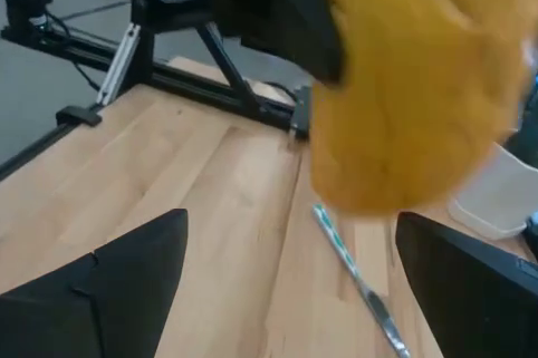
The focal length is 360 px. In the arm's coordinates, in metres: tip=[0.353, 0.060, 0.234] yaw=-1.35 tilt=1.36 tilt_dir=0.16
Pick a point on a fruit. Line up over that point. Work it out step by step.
Fruit: pixel (424, 83)
Spot straight below the gripper: (300, 222)
Offset right in the image ≈ 0.015 m
Offset up in the image ≈ 0.000 m
Image right, in the arm's axes = (cos(yaw), sin(yaw)) = (cos(-1.35), sin(-1.35)) = (0.219, -0.976)
Image up, in the arm's axes = (-sin(yaw), cos(yaw)) = (0.976, 0.219)
Move = offset right * image right + offset up * image up = 0.015 * (0.219, -0.976) + 0.000 * (0.976, 0.219) = (0.003, -0.015) m
Target = tip + move = (0.353, 0.060) + (0.003, -0.015) = (0.356, 0.045) m
Length of the move = sqrt(0.003^2 + (-0.015)^2) = 0.015 m
Lined up already (within 0.02 m)? 0.015 < 0.02, so yes
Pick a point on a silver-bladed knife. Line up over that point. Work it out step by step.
Silver-bladed knife: pixel (357, 283)
Spot straight below the gripper: (300, 222)
Offset right in the image ≈ 0.163 m
Offset up in the image ≈ 0.193 m, ignoring height (the point only appears below the landing spot because of the viewpoint)
Image right, in the arm's axes = (cos(yaw), sin(yaw)) = (cos(-1.35), sin(-1.35)) = (0.219, -0.976)
Image up, in the arm's axes = (-sin(yaw), cos(yaw)) = (0.976, 0.219)
Move = offset right * image right + offset up * image up = 0.163 * (0.219, -0.976) + 0.193 * (0.976, 0.219) = (0.224, -0.117) m
Target = tip + move = (0.353, 0.060) + (0.224, -0.117) = (0.577, -0.057) m
Length of the move = sqrt(0.224^2 + (-0.117)^2) = 0.253 m
Lined up already (within 0.02 m)? 0.253 >= 0.02, so no
